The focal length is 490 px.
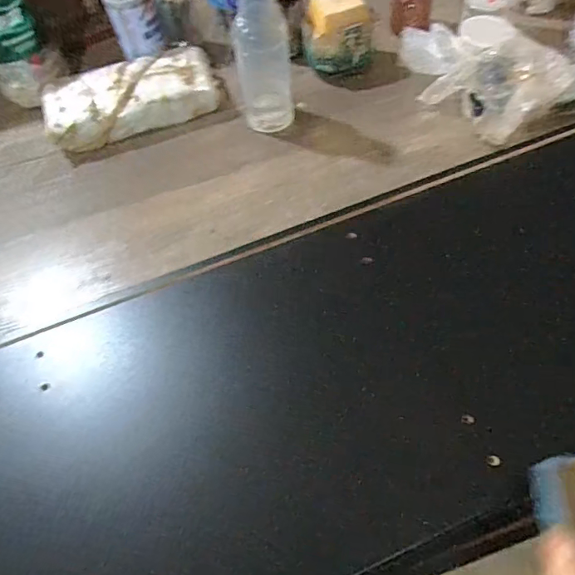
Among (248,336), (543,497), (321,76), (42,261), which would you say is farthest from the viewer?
(321,76)

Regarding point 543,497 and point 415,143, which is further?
point 415,143

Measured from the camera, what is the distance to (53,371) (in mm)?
432

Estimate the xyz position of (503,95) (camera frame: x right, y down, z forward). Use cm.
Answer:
(26.6, -23.6, 60.0)

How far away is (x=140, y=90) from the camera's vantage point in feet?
2.216

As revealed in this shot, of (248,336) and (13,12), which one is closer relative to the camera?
(248,336)

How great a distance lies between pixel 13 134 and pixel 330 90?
1.662 feet

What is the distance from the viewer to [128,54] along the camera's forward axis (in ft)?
2.414

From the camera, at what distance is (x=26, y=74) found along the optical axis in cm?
74.8

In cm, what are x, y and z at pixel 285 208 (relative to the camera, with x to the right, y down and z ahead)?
(-0.3, -9.8, 60.6)

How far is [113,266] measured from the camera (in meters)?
0.586

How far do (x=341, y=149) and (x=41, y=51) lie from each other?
476mm

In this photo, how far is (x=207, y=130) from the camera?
0.710m

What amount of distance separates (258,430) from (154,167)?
0.390 meters

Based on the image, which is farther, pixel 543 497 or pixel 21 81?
pixel 21 81

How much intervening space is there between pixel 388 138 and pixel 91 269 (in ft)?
1.363

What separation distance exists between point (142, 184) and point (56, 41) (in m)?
0.348

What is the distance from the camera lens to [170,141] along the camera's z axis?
2.314 ft

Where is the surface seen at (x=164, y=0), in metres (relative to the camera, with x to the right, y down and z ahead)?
(-0.178, -0.416, 0.706)

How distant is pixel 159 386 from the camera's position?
0.478 metres

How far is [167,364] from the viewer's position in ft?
1.570

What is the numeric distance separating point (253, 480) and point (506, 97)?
1.751 feet

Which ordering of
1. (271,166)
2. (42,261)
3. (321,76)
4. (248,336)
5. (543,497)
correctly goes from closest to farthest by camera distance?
(543,497)
(248,336)
(42,261)
(271,166)
(321,76)
